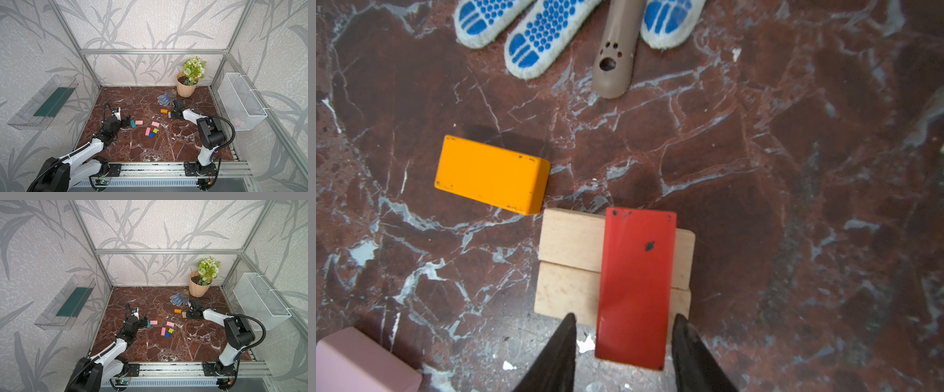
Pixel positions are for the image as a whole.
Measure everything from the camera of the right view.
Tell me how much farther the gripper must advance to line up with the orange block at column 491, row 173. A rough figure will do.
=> Approximately 5 centimeters
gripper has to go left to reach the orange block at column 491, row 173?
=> Yes
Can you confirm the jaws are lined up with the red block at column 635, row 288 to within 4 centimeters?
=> Yes
